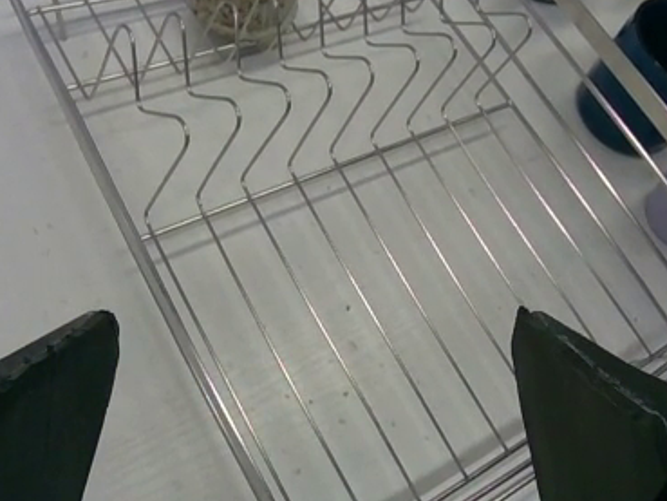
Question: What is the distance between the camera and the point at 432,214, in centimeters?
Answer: 46.9 cm

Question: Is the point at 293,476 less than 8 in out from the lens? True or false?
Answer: false

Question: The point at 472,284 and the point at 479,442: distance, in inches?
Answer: 3.9 in

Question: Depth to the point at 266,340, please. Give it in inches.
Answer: 15.8 in

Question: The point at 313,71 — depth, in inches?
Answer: 19.5 in

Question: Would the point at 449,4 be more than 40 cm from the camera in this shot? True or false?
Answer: true

